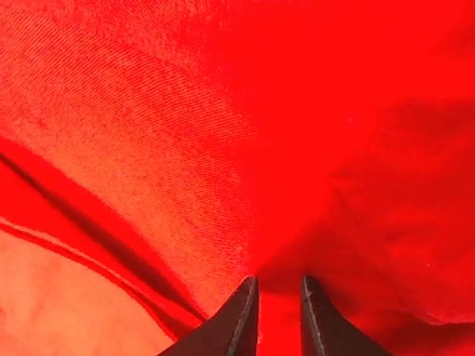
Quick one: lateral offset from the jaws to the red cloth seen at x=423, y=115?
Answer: Looks like 30 mm right.
